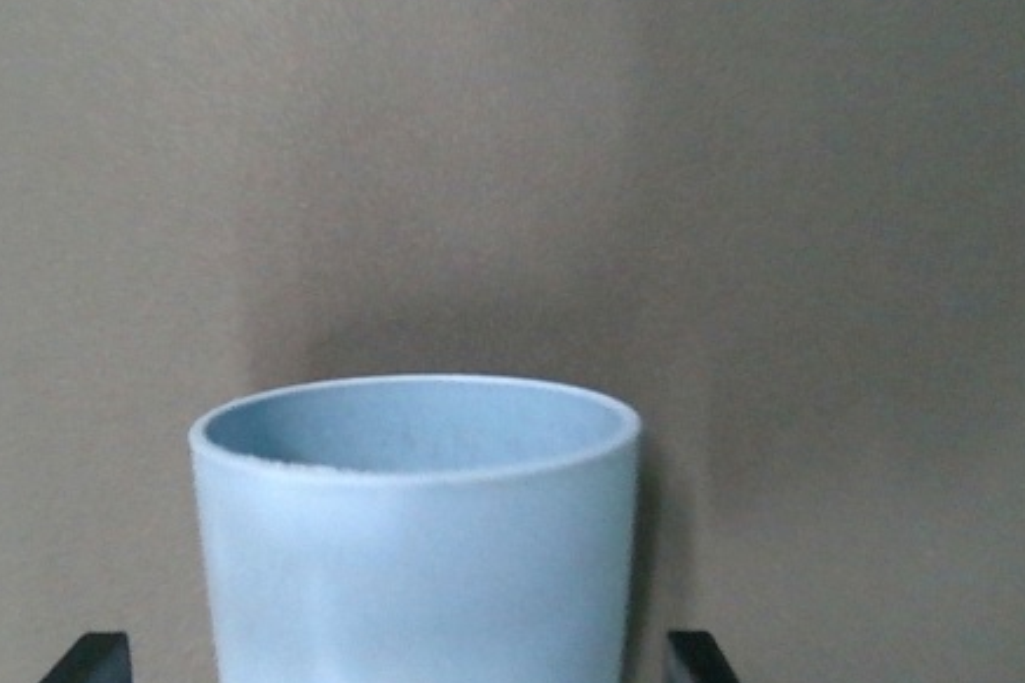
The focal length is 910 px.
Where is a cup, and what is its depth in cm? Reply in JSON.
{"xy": [416, 533], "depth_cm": 14.0}
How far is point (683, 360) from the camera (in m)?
0.193
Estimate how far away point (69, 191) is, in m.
0.204
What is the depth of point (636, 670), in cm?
19.7
